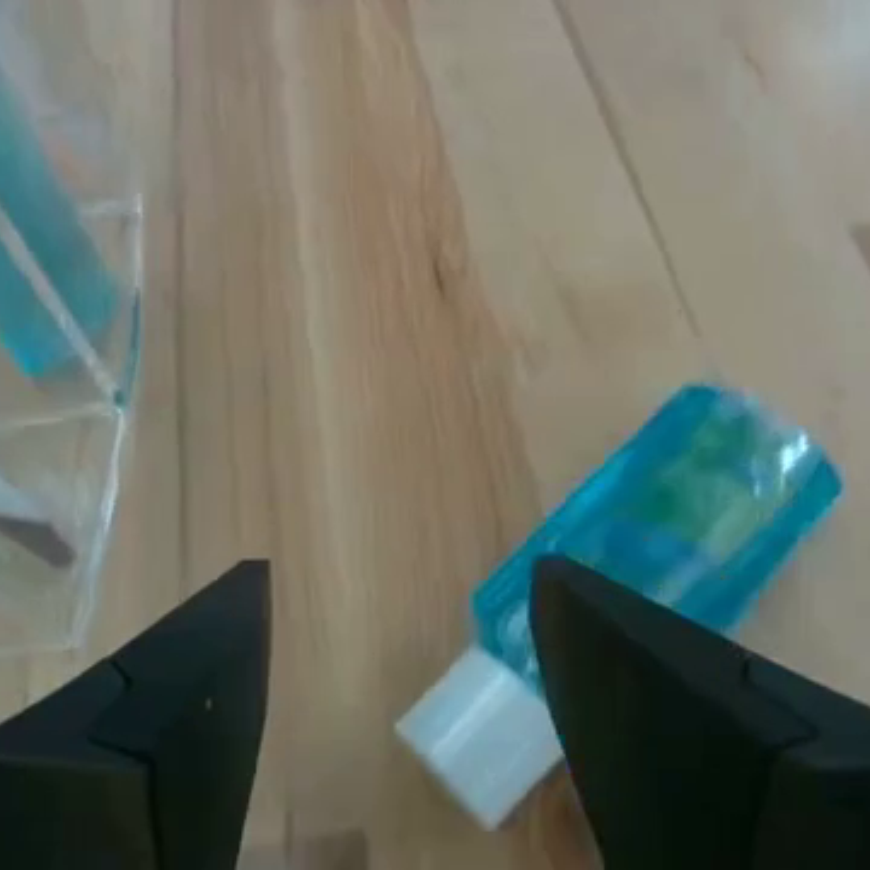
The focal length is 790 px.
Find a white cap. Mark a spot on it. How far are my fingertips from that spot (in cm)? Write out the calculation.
Where the fingertips would meet: at (411, 579), depth ≈ 11.0 cm
White cap: at (477, 740), depth ≈ 12.2 cm
Ahead = object depth − fingertip depth = 12.2 − 11.0 = 1.2 cm
Right of the fingertips ≈ 1.2 cm
Down from the fingertips ≈ 2.8 cm
Distance = √(ahead² + right² + down²) = √(1.2² + 1.2² + 2.8²) = 3.3 cm
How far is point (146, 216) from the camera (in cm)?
22.0
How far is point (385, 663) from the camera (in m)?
0.150
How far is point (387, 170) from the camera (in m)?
0.216
